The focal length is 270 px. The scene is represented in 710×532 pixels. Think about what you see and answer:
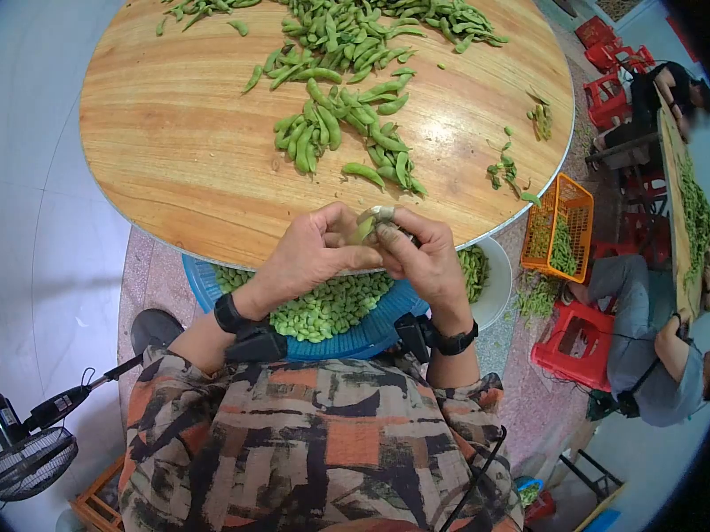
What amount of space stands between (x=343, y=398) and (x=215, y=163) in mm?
337

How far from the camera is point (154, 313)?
108.0cm

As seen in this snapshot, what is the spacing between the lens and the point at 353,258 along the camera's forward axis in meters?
0.256

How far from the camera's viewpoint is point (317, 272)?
25.0cm

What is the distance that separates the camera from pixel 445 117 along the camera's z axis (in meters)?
0.334

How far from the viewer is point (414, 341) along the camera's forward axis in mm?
332

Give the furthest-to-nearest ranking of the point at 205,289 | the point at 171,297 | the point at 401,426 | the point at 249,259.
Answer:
the point at 171,297
the point at 205,289
the point at 249,259
the point at 401,426

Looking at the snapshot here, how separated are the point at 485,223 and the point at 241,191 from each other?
333 millimetres

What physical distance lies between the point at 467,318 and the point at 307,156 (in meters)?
0.272

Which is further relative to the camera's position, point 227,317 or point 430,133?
point 430,133

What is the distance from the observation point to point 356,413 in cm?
26.3

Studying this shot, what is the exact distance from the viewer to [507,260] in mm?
763

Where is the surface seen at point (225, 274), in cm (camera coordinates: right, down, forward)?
(-20.9, 1.5, 40.5)

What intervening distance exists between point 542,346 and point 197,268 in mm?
1572

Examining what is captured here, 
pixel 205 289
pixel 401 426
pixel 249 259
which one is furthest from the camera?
pixel 205 289

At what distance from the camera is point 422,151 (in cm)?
33.6

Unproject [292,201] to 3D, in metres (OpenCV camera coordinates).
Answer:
(-0.077, -0.081, 0.327)

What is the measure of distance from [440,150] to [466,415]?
1.142ft

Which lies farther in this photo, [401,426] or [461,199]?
[461,199]

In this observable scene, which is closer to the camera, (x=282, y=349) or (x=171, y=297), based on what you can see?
(x=282, y=349)

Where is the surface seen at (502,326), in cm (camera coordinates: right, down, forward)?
(72.9, 30.2, 117.6)

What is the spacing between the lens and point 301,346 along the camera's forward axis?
0.409 metres

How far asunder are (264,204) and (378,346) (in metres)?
0.246
